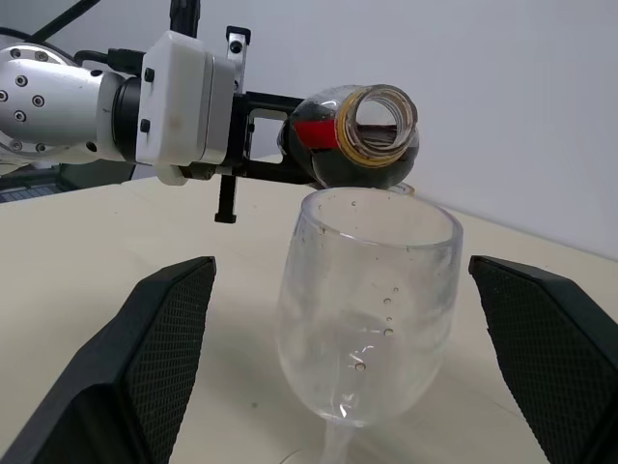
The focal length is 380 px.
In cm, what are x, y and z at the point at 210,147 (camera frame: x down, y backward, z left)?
(-3.5, -15.7, 3.9)

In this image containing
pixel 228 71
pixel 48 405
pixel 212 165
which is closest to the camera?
pixel 48 405

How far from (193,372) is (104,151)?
0.524 ft

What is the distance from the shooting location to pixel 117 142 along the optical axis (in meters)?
0.197

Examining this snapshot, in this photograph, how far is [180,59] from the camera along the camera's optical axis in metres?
0.140

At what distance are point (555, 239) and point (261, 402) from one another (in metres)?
0.521

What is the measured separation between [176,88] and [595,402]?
0.151 meters

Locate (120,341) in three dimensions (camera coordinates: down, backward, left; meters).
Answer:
(0.018, -0.062, 0.030)

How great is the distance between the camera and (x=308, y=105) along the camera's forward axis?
0.579 feet

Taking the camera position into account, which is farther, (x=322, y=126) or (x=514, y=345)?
(x=322, y=126)

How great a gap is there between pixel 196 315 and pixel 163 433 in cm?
2.6

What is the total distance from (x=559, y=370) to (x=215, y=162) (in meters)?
0.147

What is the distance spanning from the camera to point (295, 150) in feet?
0.614

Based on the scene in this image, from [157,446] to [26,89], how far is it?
0.196 meters

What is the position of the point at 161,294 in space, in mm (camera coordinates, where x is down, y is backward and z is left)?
(12, -72, 27)

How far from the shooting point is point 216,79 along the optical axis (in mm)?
150

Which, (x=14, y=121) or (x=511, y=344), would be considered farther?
(x=14, y=121)

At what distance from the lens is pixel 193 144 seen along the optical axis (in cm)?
15.2

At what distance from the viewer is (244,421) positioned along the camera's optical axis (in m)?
0.256

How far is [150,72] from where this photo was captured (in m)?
0.152

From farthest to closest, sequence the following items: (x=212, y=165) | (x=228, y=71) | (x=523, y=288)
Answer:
(x=212, y=165) → (x=228, y=71) → (x=523, y=288)

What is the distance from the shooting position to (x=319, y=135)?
0.556ft

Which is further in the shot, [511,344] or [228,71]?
[228,71]
